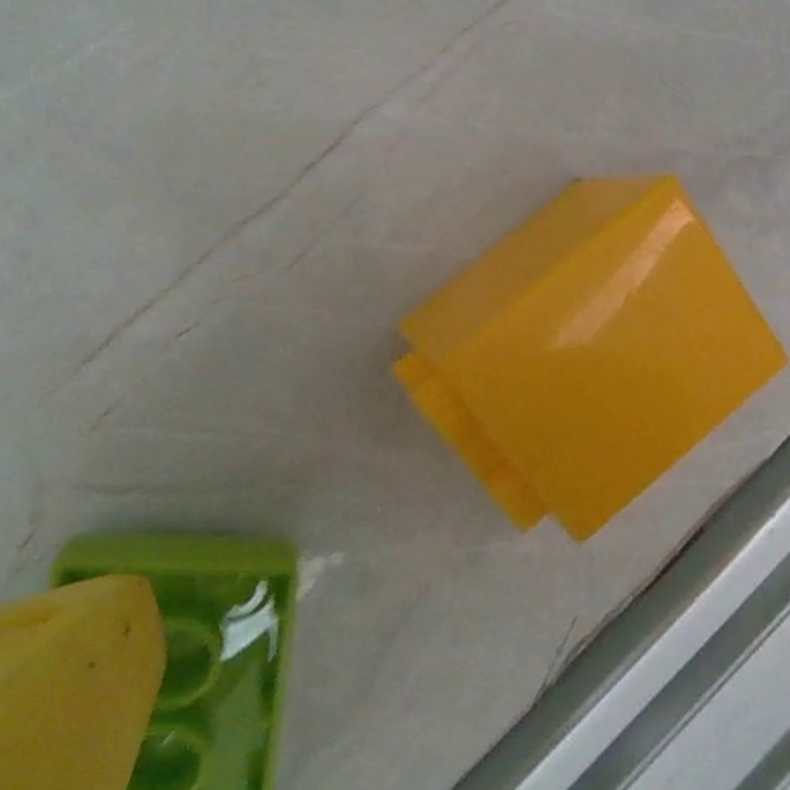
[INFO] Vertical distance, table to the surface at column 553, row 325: 31 millimetres
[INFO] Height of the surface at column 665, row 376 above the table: 32 millimetres
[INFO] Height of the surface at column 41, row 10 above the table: 0 millimetres
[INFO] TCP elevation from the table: 39 millimetres
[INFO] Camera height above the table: 122 millimetres
